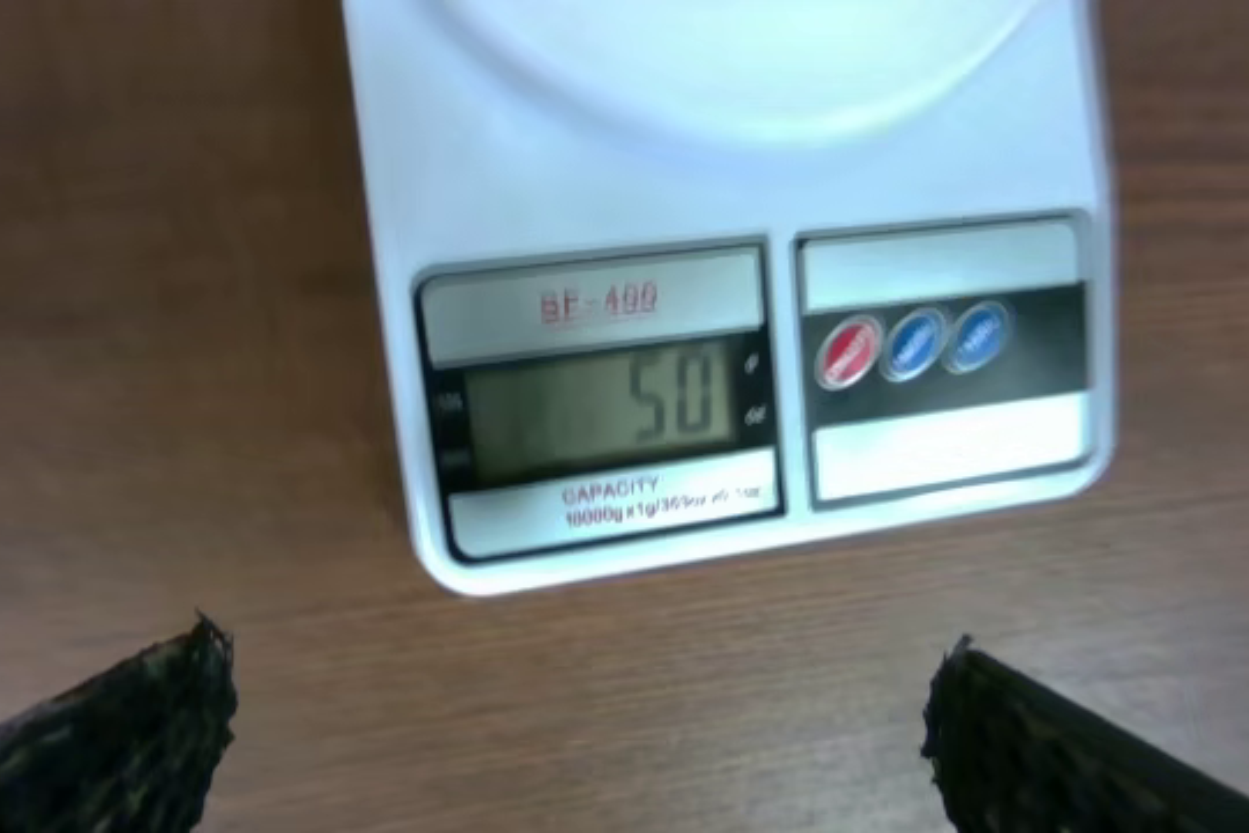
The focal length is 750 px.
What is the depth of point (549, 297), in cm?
14.0
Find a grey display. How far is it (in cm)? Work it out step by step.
Position in the image: (634, 403)
Edges: (472, 427), (729, 393)
Size in the image = sqrt((729 - 472)**2 + (427 - 393)**2) = 259 px
Physical size ~ 5.0 cm
Distance from the camera = focal length * physical size / size in the image = 750 * 5.0 / 259 = 14.5 cm
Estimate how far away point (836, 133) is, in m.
0.141
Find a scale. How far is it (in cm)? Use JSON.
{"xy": [743, 209], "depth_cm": 14.5}
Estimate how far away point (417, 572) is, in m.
0.157
